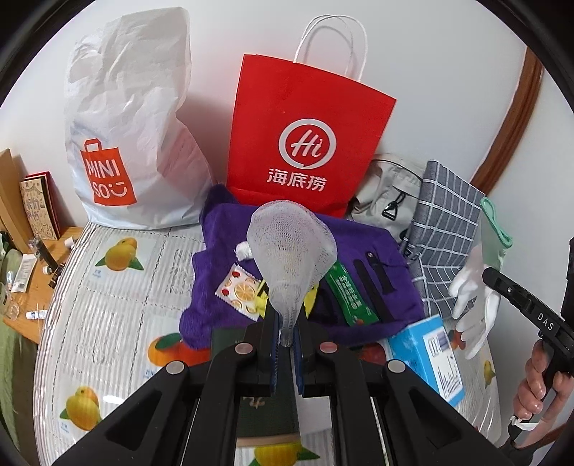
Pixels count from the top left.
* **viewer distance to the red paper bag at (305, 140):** 12 in
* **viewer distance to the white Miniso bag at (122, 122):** 6 in
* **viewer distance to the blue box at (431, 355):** 9 in
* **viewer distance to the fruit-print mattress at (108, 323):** 8 in
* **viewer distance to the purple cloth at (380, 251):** 16 in
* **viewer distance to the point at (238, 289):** 11 in
